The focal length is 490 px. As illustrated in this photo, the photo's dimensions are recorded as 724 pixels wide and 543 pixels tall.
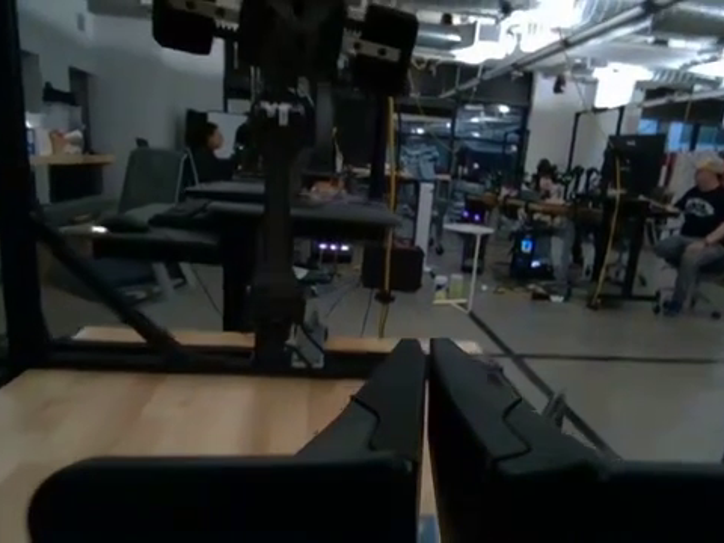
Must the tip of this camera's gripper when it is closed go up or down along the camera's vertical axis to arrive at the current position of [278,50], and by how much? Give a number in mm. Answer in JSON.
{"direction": "up", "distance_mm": 171}

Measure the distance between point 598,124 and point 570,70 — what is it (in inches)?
25.71

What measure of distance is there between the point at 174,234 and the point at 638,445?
2118mm

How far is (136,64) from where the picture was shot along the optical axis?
15.321ft

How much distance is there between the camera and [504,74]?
5280 millimetres

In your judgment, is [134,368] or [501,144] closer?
[134,368]

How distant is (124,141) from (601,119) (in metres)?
4.99

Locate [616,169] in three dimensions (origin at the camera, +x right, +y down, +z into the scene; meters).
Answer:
(2.193, -0.878, 4.176)

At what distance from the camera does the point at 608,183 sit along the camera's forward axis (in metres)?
4.26

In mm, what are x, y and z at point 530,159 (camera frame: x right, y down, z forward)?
(1868, -1246, 5407)

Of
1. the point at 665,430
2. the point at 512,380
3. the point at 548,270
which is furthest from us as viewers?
the point at 548,270

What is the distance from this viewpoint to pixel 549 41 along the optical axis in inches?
198.12

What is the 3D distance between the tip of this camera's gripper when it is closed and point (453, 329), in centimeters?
334.0

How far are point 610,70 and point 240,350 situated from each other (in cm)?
571.7

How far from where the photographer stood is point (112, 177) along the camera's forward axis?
3939 millimetres

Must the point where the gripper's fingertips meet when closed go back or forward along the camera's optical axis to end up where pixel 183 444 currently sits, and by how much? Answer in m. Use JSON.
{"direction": "forward", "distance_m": 0.469}

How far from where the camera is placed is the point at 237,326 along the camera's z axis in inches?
43.10

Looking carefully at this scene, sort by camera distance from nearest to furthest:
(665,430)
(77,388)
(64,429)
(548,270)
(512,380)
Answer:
(64,429) < (77,388) < (665,430) < (512,380) < (548,270)

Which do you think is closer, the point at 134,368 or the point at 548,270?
the point at 134,368

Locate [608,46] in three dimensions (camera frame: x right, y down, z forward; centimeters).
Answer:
(257.8, -235.7, 505.2)

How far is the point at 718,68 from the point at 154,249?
6.22 m

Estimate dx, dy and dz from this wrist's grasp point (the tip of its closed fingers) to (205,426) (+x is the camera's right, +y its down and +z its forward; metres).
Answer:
(-0.209, 0.176, 0.509)

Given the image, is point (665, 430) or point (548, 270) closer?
point (665, 430)

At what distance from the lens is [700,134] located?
206.47 inches

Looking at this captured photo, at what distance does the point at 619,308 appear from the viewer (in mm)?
4302

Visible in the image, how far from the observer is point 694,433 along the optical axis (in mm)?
2278

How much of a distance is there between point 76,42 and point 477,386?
5.69 meters
